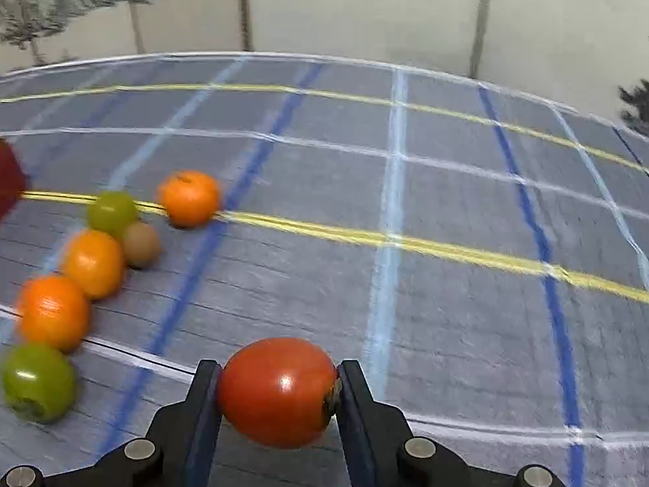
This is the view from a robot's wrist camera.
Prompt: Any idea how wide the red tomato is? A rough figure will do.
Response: Just about 3 centimeters.

